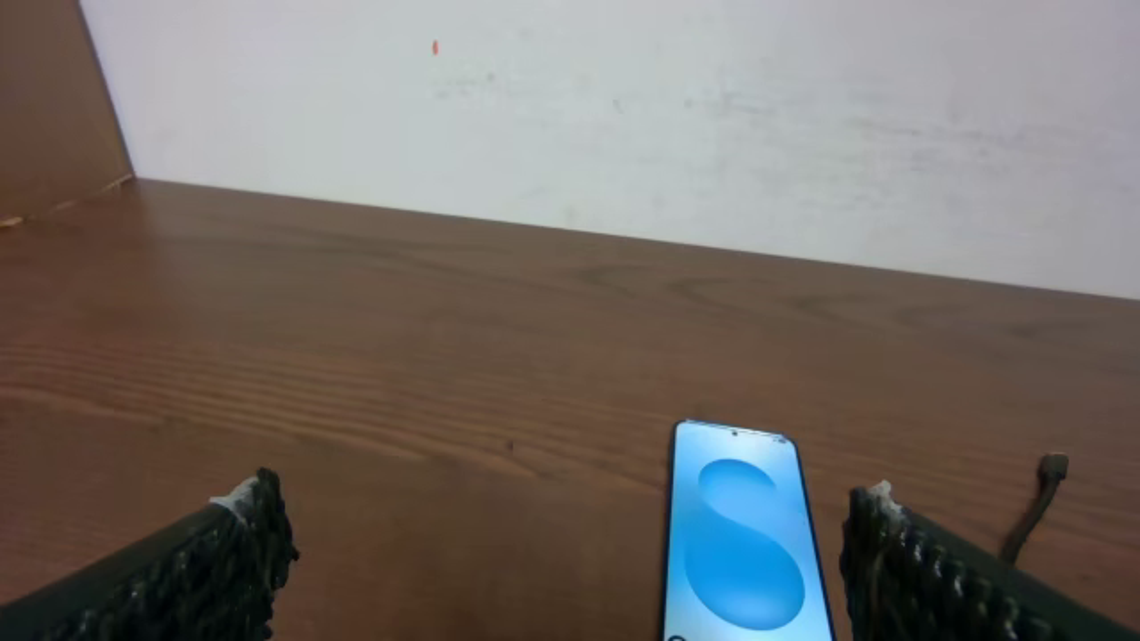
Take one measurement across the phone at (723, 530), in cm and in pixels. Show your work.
Real size ~ 7.5 cm
Edges: (668, 530), (813, 530)
Size in the image = 813 - 668 = 145 px
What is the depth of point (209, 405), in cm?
34.5
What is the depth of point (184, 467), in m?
0.304
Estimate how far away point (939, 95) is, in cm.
51.6
